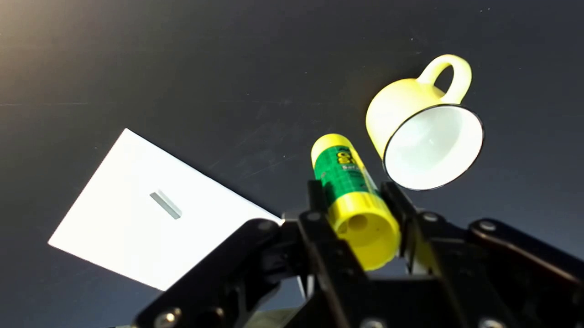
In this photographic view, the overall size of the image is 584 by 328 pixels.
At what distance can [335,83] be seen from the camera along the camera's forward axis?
1.192 feet

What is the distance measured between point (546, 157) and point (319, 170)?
0.410m

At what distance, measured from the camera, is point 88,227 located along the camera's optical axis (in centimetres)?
43.7

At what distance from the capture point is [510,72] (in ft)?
1.224

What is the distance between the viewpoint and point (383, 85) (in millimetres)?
369

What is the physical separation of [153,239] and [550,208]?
0.581 meters

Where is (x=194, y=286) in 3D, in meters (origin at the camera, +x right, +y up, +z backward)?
(-0.027, -0.032, -0.090)

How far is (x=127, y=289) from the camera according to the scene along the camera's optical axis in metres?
0.513

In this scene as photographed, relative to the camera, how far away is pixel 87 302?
52.0 cm

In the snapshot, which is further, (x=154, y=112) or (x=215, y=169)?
(x=215, y=169)

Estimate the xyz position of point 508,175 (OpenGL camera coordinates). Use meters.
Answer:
(0.293, -0.013, -0.458)

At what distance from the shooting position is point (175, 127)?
1.229 ft

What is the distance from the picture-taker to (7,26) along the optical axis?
0.305 meters

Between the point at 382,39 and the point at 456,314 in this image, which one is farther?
the point at 382,39

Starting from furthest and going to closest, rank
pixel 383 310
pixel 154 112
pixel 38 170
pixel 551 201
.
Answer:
1. pixel 551 201
2. pixel 38 170
3. pixel 154 112
4. pixel 383 310

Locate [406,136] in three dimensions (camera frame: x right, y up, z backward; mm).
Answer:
(132, 34, -393)

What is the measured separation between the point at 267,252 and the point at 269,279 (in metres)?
0.013

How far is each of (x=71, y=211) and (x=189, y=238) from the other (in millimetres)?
149

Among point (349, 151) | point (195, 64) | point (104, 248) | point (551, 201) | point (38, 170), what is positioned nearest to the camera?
point (349, 151)

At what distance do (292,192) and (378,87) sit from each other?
172 mm

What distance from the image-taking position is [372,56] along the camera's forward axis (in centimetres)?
35.0

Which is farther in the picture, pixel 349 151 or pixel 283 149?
pixel 283 149

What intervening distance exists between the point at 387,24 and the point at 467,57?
0.328ft
